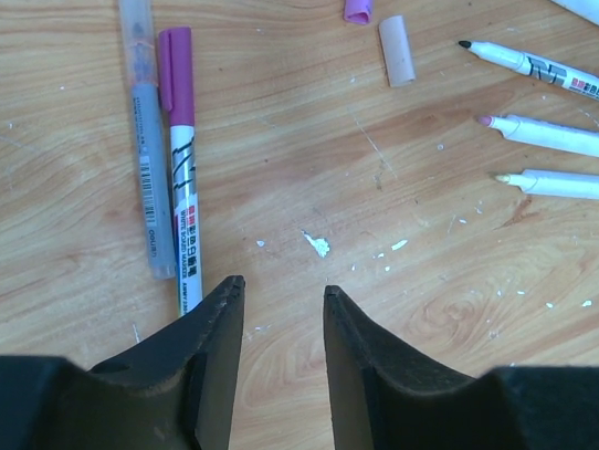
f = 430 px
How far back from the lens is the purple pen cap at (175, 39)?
~17.6cm.
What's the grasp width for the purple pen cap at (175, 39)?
~1.3cm.
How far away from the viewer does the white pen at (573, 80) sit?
~22.3cm.
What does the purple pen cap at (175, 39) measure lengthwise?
~3.9cm.
